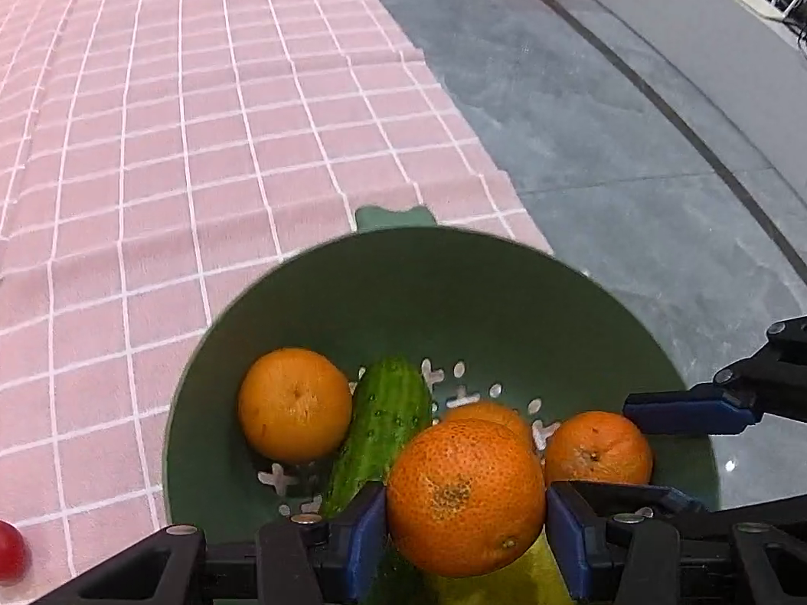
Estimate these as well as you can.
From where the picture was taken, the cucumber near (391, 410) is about 8.8 in away.
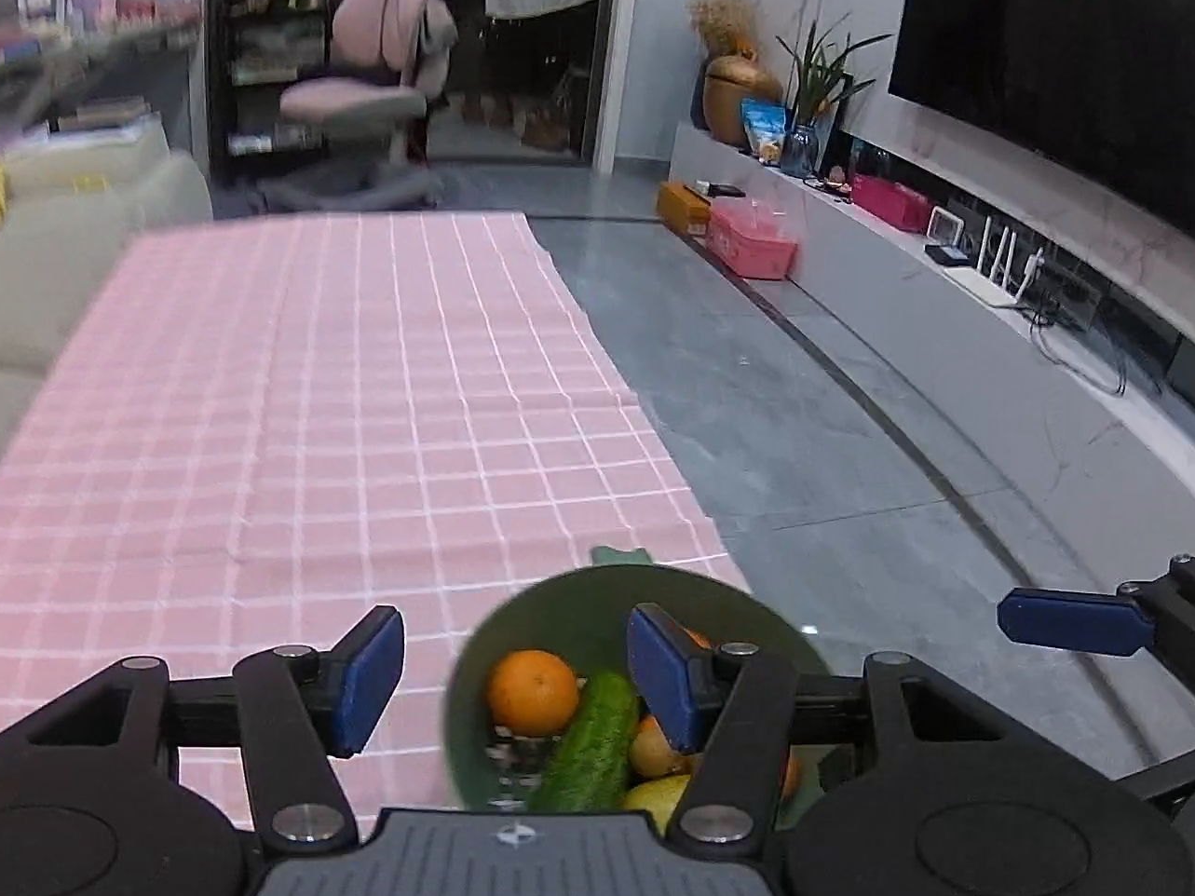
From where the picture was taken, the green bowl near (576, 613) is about 14.1 in away.
